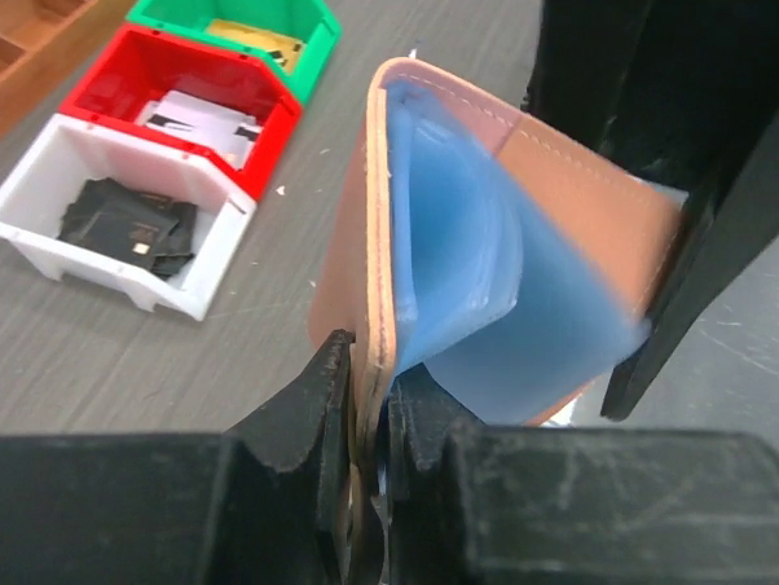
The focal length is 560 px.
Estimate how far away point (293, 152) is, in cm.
57.0
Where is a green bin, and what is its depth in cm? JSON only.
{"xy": [312, 61], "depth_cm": 57.5}
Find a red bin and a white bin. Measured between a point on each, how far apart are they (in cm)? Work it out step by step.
Red bin: at (118, 74), depth ≈ 52.6 cm
White bin: at (105, 264), depth ≈ 41.8 cm
Offset in the image plane ≈ 18.7 cm
Depth offset = 52.6 - 41.8 = 10.8 cm
Total distance = sqrt(offset in the image plane^2 + depth offset^2) = sqrt(18.7^2 + 10.8^2) = 21.6 cm
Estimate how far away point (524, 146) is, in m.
0.12
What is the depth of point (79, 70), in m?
0.59
